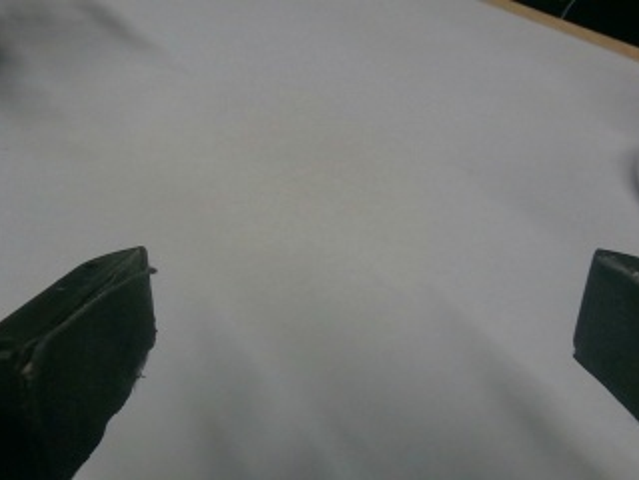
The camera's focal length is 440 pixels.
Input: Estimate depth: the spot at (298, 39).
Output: 13.7 in
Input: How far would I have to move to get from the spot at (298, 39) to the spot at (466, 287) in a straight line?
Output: 10.1 in
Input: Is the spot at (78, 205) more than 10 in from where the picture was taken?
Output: no
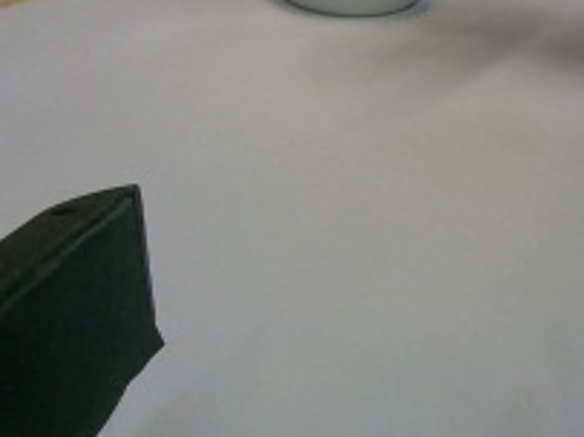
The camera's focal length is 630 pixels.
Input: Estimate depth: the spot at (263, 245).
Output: 9.9 in
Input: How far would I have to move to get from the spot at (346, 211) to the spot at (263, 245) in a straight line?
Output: 1.6 in
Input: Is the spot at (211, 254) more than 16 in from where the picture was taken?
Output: no
